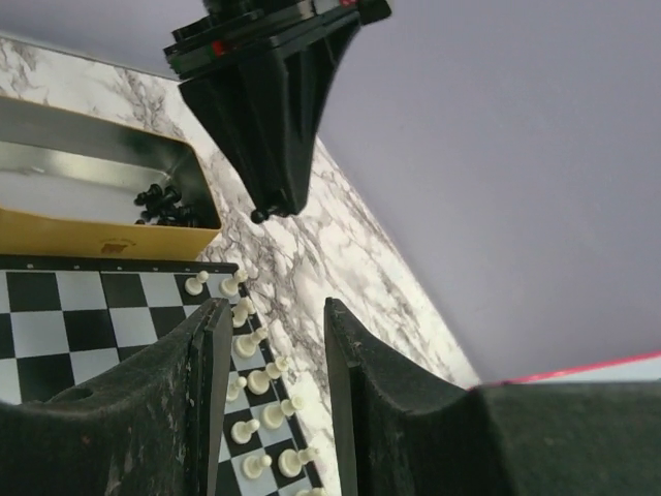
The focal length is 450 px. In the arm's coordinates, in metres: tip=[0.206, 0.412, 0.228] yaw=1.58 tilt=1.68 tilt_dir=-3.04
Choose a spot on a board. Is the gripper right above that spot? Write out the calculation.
Board: at (7, 324)
Going straight down, the gripper lands at: (74, 483)
Offset right in the image: about -0.071 m
Offset up in the image: about 0.078 m
Image right, in the arm's axes = (cos(yaw), sin(yaw)) = (cos(1.58), sin(1.58)) = (-0.009, 1.000)
Image up, in the arm's axes = (-sin(yaw), cos(yaw)) = (-1.000, -0.009)
Move = offset right * image right + offset up * image up = -0.071 * (-0.009, 1.000) + 0.078 * (-1.000, -0.009) = (-0.077, -0.072) m
New position = tip + move = (0.206, 0.412) + (-0.077, -0.072) = (0.129, 0.340) m
Distance to move = sqrt((-0.077)^2 + (-0.072)^2) = 0.105 m
Lined up (within 0.02 m)? 0.105 >= 0.02, so no
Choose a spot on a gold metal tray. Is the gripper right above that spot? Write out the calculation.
Gold metal tray: at (62, 165)
Going straight down, the gripper lands at: (74, 483)
Offset right in the image: about -0.101 m
Offset up in the image: about 0.248 m
Image right, in the arm's axes = (cos(yaw), sin(yaw)) = (cos(1.58), sin(1.58)) = (-0.009, 1.000)
Image up, in the arm's axes = (-sin(yaw), cos(yaw)) = (-1.000, -0.009)
Move = offset right * image right + offset up * image up = -0.101 * (-0.009, 1.000) + 0.248 * (-1.000, -0.009) = (-0.247, -0.103) m
New position = tip + move = (0.206, 0.412) + (-0.247, -0.103) = (-0.041, 0.309) m
Distance to move = sqrt((-0.247)^2 + (-0.103)^2) = 0.268 m
Lined up (within 0.02 m)? 0.268 >= 0.02, so no
